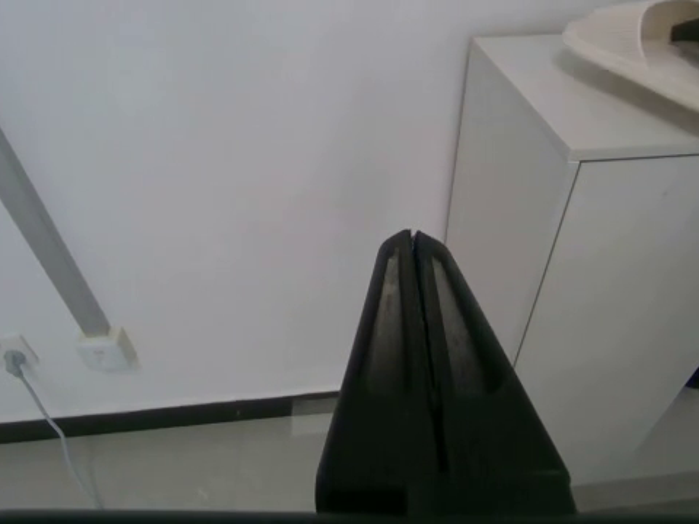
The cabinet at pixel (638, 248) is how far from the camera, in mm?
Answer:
About 360 millimeters.
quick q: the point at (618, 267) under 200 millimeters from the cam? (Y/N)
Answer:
N
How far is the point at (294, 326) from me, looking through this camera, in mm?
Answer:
Roughly 731 millimeters.
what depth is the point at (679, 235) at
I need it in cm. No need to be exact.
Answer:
36 centimeters.
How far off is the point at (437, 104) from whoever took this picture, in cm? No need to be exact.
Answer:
The depth is 53 centimeters.
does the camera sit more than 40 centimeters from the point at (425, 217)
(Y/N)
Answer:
Y
